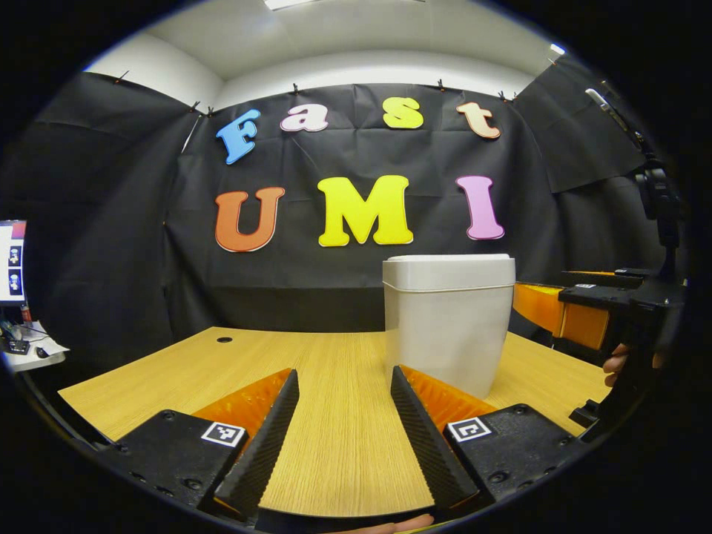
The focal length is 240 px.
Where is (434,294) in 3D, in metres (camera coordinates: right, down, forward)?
(0.093, 0.037, 0.268)

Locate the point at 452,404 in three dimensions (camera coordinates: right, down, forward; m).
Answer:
(0.049, 0.077, 0.092)

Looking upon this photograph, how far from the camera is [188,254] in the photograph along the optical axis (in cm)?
75.6

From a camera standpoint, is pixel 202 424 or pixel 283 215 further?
pixel 283 215

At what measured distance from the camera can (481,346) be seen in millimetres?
277

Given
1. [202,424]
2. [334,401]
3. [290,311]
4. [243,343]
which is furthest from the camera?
[290,311]

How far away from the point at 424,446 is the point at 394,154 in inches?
37.62

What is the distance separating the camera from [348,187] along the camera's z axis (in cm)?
80.4

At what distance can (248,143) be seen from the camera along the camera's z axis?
2.715ft

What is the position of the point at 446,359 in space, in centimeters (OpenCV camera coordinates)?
(12.1, 13.7, 27.6)

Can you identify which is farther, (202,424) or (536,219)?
(536,219)

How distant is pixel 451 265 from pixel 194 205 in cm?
97.2

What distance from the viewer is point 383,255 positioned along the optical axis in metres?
0.777

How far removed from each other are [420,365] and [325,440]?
0.179 m

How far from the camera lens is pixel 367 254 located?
2.549 ft

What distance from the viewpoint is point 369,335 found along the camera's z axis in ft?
2.338

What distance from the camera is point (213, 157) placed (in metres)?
0.815

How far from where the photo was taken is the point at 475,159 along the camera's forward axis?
81.4cm

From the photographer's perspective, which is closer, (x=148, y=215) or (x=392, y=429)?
(x=392, y=429)

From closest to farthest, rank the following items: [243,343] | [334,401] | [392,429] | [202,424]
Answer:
[202,424], [392,429], [334,401], [243,343]

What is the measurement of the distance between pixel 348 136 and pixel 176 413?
1.019 meters

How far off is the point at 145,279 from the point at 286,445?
0.871 meters

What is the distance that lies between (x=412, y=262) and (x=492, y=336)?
0.547ft
